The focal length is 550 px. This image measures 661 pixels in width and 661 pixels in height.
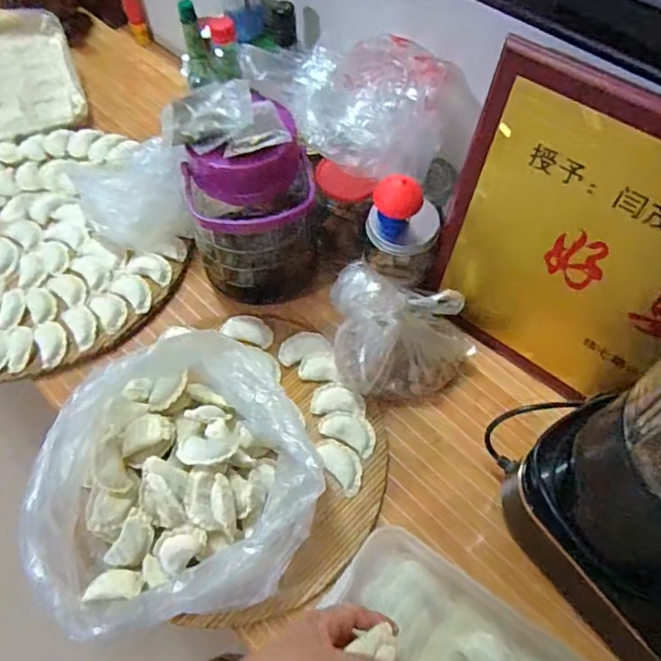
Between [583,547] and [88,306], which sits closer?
[583,547]

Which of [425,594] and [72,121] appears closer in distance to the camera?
[425,594]

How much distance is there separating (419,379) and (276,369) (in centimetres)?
17.6

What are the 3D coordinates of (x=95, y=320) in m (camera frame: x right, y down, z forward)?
(-0.306, -0.013, 0.712)

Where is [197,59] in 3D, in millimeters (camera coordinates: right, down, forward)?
(-184, -377, 761)

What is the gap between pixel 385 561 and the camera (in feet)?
1.789

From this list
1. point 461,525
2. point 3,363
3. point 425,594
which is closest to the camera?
point 425,594

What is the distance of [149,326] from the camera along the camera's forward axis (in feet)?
2.420

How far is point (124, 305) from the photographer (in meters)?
0.727

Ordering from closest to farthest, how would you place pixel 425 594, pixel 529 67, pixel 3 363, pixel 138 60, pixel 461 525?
pixel 529 67 < pixel 425 594 < pixel 461 525 < pixel 3 363 < pixel 138 60

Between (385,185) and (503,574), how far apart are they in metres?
0.427

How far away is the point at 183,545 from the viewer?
0.528m

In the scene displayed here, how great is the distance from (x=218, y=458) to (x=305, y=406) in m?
0.140

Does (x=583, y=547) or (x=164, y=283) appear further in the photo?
(x=164, y=283)

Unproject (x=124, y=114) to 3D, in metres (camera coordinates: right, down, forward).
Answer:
(-0.369, -0.387, 0.984)

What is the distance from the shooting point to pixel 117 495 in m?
0.576

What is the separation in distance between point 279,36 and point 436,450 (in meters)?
0.566

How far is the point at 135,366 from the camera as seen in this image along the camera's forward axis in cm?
57.1

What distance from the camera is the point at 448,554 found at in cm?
58.8

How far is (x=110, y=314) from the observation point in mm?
717

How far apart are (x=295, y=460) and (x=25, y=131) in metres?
0.763

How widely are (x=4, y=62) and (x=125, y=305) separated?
0.560 metres

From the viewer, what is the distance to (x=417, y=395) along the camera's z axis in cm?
66.1
